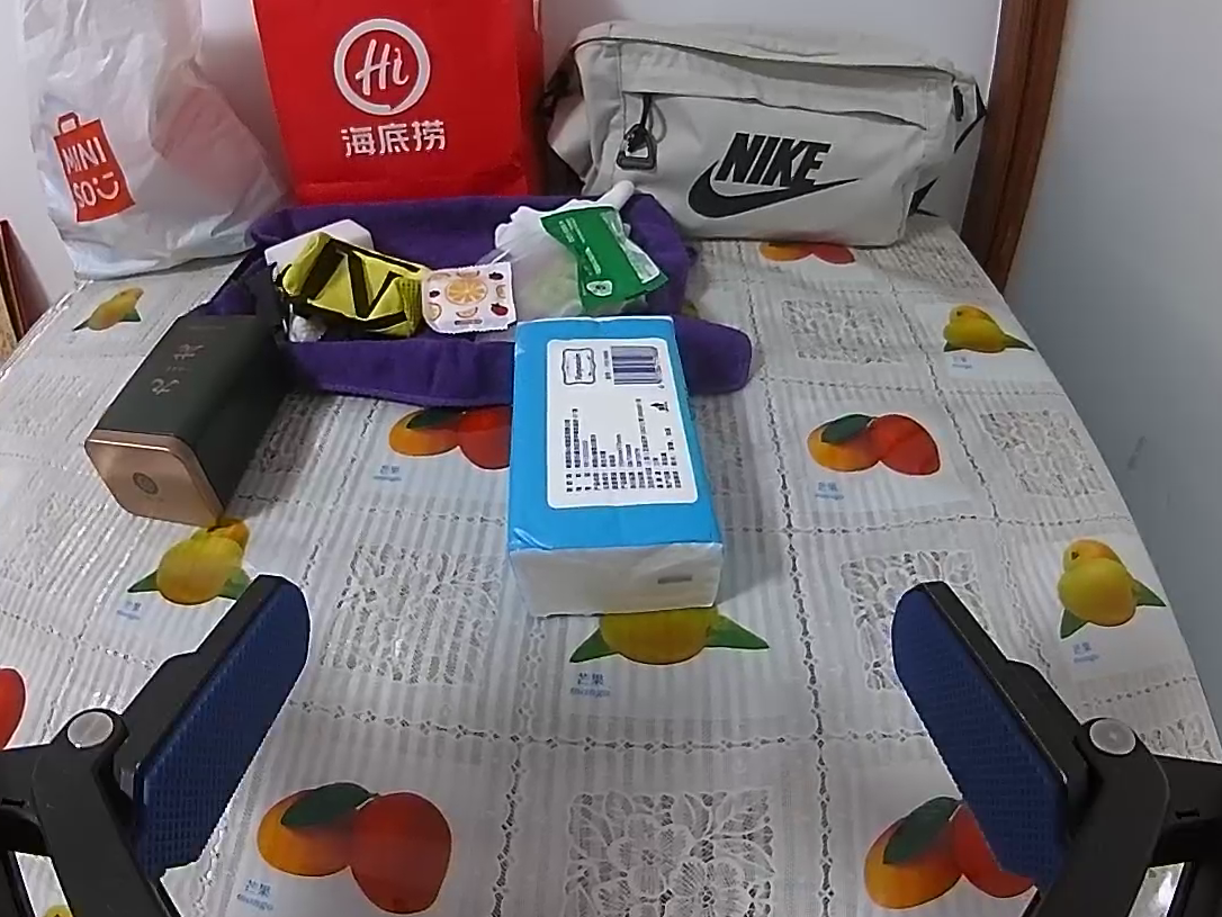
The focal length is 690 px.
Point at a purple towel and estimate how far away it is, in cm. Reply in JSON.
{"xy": [428, 368], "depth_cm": 40.9}
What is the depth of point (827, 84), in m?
0.522
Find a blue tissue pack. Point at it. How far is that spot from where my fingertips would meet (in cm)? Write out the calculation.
Where the fingertips would meet: pixel (607, 576), depth ≈ 12.9 cm
Blue tissue pack: pixel (609, 501), depth ≈ 29.1 cm
Ahead = object depth - fingertip depth = 29.1 - 12.9 = 16.2 cm
Right of the fingertips ≈ 0.2 cm
Down from the fingertips ≈ 1.2 cm
Straight-line distance = √(ahead² + right² + down²) = √(16.2² + 0.2² + 1.2²) = 16.2 cm
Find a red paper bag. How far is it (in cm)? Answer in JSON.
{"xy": [403, 43], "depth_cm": 49.8}
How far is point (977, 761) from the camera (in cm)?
7.3
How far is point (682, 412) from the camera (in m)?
0.333
